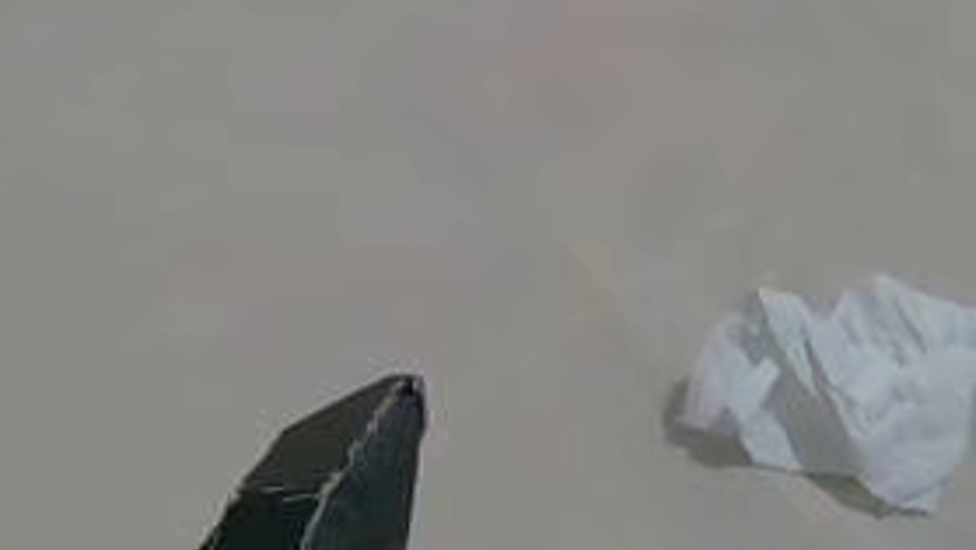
How wide does the hand have to open to take the white tissue at <855, 390>?
Answer: It measures about 2.2in.
If I'm looking through this camera, how far away is the white tissue at <855, 390>?
Answer: Close to 11.4in.
